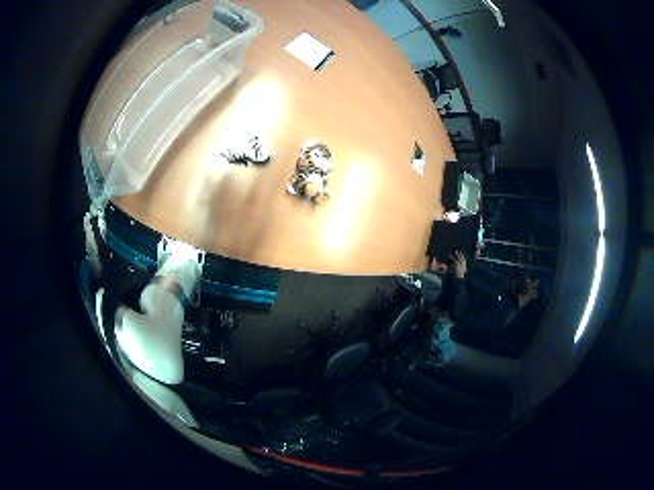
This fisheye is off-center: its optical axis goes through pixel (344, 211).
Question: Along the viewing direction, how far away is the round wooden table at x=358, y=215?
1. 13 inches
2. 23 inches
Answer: 2

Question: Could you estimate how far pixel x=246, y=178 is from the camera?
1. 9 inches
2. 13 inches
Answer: 2

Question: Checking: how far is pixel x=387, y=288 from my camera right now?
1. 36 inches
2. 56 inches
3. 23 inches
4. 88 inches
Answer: 4

